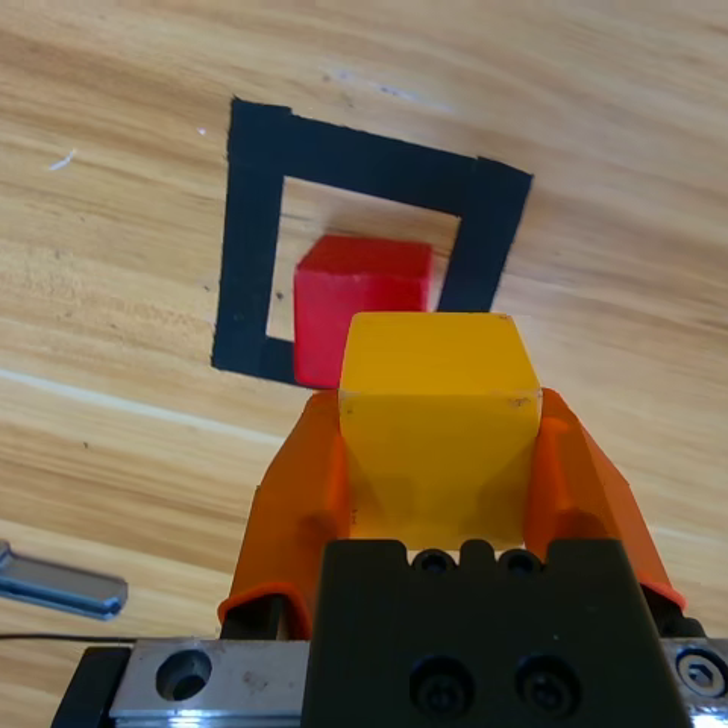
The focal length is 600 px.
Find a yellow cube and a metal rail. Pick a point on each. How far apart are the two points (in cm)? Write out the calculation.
Yellow cube: pixel (436, 416), depth ≈ 12.1 cm
Metal rail: pixel (15, 572), depth ≈ 30.0 cm
Offset in the image plane ≈ 22.6 cm
Depth offset = 30.0 - 12.1 = 17.9 cm
Straight-line distance = √(offset in the image plane² + depth offset²) = √(22.6² + 17.9²) = 28.8 cm
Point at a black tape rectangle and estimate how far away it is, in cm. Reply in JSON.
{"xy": [249, 241], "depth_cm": 21.6}
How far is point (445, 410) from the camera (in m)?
0.120
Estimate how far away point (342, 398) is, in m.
0.120
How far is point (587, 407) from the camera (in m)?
0.237
